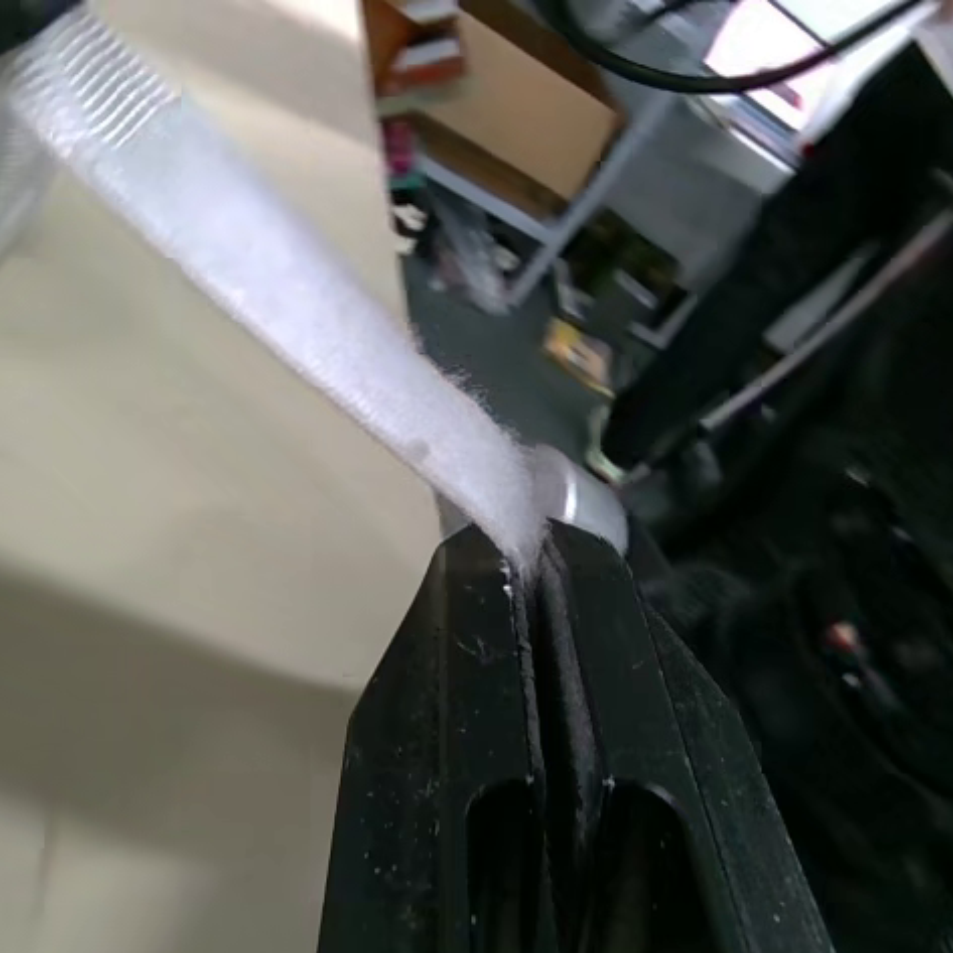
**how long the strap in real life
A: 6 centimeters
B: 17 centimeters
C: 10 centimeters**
A

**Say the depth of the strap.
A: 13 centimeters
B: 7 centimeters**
B

